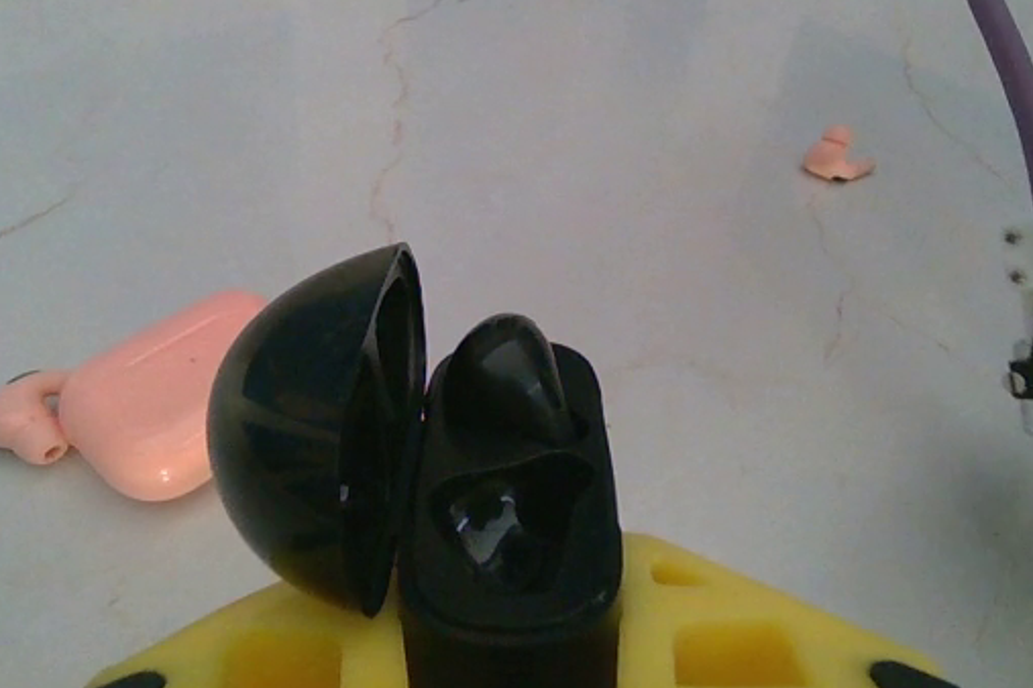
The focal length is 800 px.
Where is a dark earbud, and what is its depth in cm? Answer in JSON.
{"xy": [506, 379], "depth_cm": 8.8}
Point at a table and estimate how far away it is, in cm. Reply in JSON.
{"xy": [463, 43], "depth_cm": 38.2}
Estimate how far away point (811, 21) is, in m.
0.454
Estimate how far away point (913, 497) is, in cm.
21.7
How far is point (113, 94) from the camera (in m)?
0.316
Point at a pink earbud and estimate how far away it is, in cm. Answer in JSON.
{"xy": [23, 414], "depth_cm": 18.8}
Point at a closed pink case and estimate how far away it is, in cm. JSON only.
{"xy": [155, 391], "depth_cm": 18.9}
